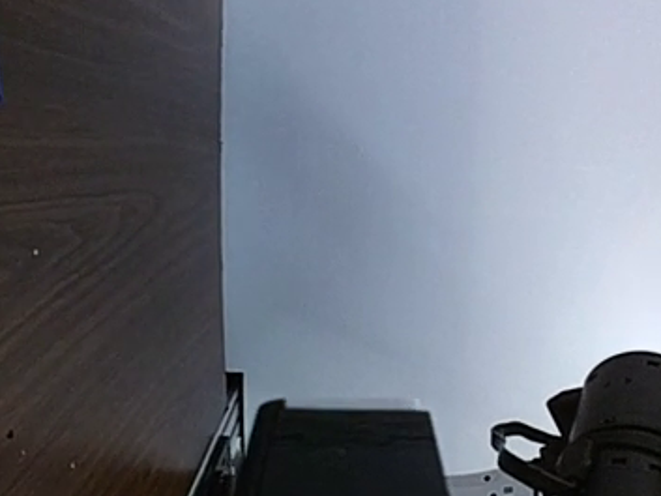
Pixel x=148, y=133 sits 0.449 m from the camera.
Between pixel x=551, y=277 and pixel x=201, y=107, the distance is 0.495 m.
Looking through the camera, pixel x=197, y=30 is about 0.581 m away.
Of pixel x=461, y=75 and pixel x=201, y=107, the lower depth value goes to pixel x=201, y=107.
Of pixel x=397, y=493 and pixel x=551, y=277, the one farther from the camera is pixel x=551, y=277.
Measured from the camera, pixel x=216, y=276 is 0.713 m away.
